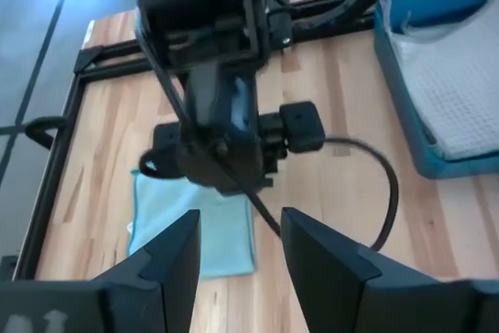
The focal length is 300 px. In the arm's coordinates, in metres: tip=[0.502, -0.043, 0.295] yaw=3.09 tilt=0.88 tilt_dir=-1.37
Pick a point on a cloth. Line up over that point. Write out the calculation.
Cloth: pixel (450, 55)
Where the gripper would land: (292, 297)
Error right in the image ≈ 0.231 m
Error up in the image ≈ 0.267 m
Image right, in the arm's axes = (cos(yaw), sin(yaw)) = (cos(3.09), sin(3.09)) = (-0.999, 0.052)
Image up, in the arm's axes = (-sin(yaw), cos(yaw)) = (-0.052, -0.999)
Move = error right × image right + error up × image up = 0.231 × (-0.999, 0.052) + 0.267 × (-0.052, -0.999) = (-0.245, -0.255) m
Target = tip + move = (0.502, -0.043) + (-0.245, -0.255) = (0.257, -0.298) m
Length of the move = √((-0.245)² + (-0.255)²) = 0.354 m
Lined up before the move (within 0.02 m)? 0.354 ≥ 0.02, so no
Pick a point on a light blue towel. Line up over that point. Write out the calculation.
Light blue towel: pixel (166, 198)
Where the gripper would land: (292, 297)
Error right in the image ≈ -0.172 m
Error up in the image ≈ 0.145 m
Image right, in the arm's axes = (cos(yaw), sin(yaw)) = (cos(3.09), sin(3.09)) = (-0.999, 0.052)
Image up, in the arm's axes = (-sin(yaw), cos(yaw)) = (-0.052, -0.999)
Move = error right × image right + error up × image up = -0.172 × (-0.999, 0.052) + 0.145 × (-0.052, -0.999) = (0.164, -0.154) m
Target = tip + move = (0.502, -0.043) + (0.164, -0.154) = (0.666, -0.197) m
Length of the move = √(0.164² + (-0.154)²) = 0.225 m
Lined up before the move (within 0.02 m)? 0.225 ≥ 0.02, so no
